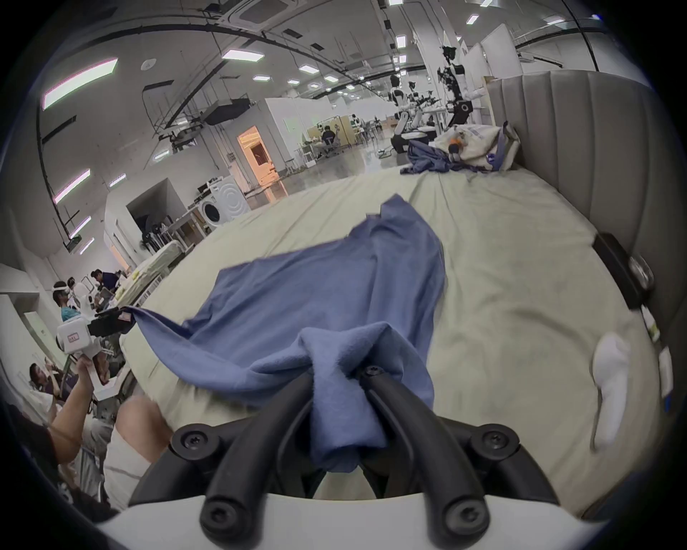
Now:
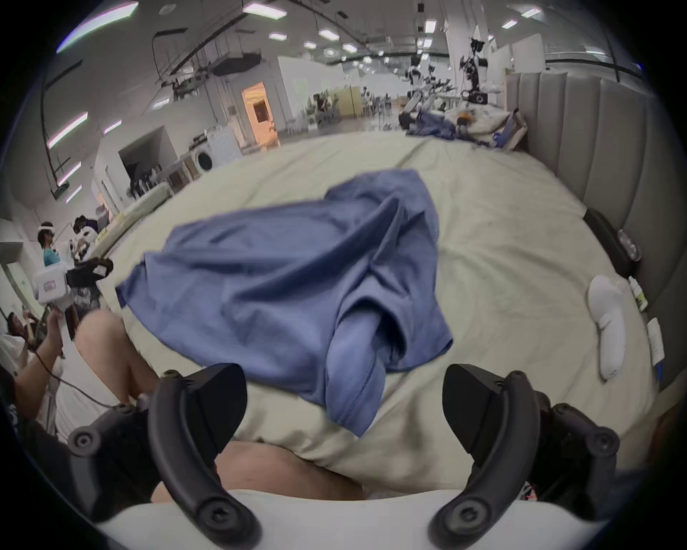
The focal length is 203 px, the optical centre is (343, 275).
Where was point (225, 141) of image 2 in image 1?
[229, 191]
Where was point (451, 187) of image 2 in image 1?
[450, 251]
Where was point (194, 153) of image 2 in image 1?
[200, 205]
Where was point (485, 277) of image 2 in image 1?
[481, 374]
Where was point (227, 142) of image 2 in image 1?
[230, 192]
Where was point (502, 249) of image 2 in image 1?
[503, 331]
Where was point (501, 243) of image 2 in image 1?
[501, 324]
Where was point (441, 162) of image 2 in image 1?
[438, 211]
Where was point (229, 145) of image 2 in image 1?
[232, 195]
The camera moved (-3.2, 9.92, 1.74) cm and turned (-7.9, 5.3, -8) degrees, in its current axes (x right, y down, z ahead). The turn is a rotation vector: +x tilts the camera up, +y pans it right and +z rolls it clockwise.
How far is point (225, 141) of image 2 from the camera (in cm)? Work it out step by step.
In image 1: (229, 191)
Lens distortion: too large to triangulate
Depth by eye: about 234.3 cm
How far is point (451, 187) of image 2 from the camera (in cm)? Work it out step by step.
In image 1: (450, 251)
Lens distortion: too large to triangulate
Depth by eye: about 32.0 cm
